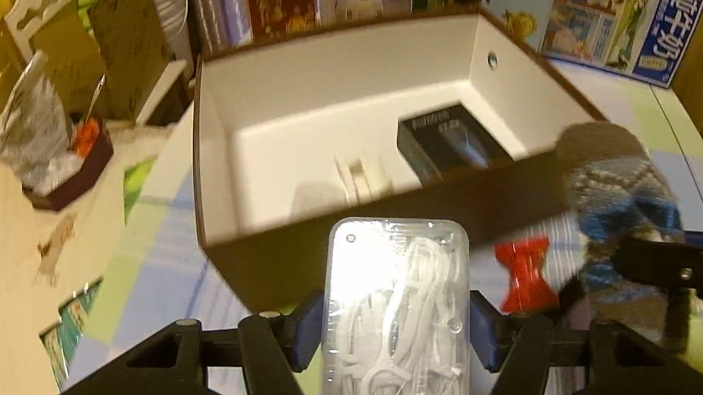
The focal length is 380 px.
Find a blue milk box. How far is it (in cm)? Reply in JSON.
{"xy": [626, 14], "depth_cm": 47.4}
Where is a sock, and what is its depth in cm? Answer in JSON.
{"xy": [618, 187], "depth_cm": 14.6}
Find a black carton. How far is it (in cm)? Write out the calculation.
Location: (447, 137)
Edges: (401, 154), (486, 130)
Span in pixels = √((486 − 401)² + (154 − 130)²) = 88 px
Real span ≈ 9.3 cm
Distance from the camera = focal length × real span ÷ span in pixels = 380 × 9.3 ÷ 88 = 40.2 cm
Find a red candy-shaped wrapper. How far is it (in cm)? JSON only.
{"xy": [524, 274], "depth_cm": 30.5}
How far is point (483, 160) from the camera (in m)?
0.358
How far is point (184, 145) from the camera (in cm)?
42.2
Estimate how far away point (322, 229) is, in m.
0.237
